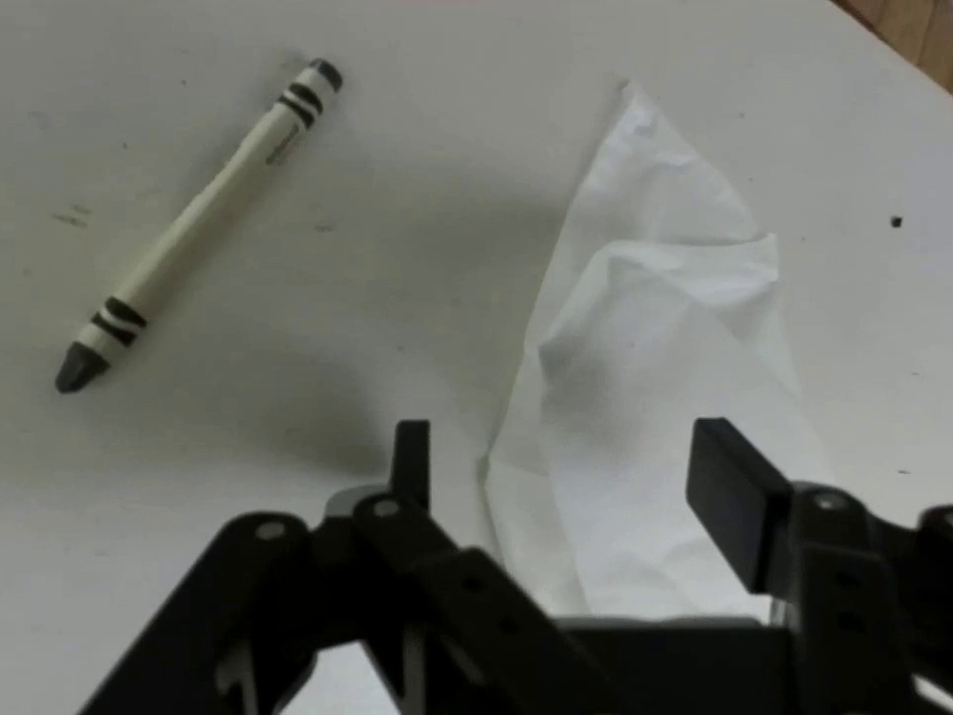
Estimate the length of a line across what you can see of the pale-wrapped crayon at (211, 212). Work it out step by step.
Real size ≈ 9.1 cm
Edge pixels: (60, 393), (334, 67)
Size in the image = √((334 - 60)² + (393 - 67)²) = 426 px
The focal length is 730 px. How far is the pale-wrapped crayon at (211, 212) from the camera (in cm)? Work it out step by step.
Depth = focal length × real size / size in the image = 730 × 9.1 / 426 = 15.6 cm
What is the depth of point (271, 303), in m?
0.163
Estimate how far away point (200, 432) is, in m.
0.156
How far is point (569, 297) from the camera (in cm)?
20.0
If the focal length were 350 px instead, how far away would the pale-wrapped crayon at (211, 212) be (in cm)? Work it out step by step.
Depth = focal length × real size / size in the image = 350 × 9.1 / 426 = 7.5 cm
